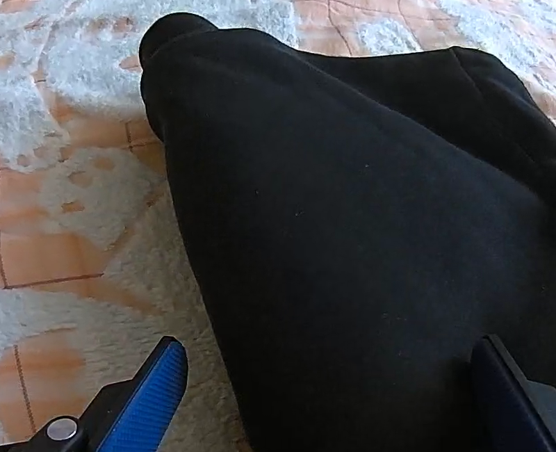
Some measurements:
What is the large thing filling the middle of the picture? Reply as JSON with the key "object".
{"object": "black garment"}

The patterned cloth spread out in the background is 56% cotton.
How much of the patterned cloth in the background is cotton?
The patterned cloth is 56% cotton.

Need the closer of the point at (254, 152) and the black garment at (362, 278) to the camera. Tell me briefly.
the black garment at (362, 278)

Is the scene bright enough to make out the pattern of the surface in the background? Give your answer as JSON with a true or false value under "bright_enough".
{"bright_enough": true}

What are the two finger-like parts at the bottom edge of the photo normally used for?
gripping and picking things up

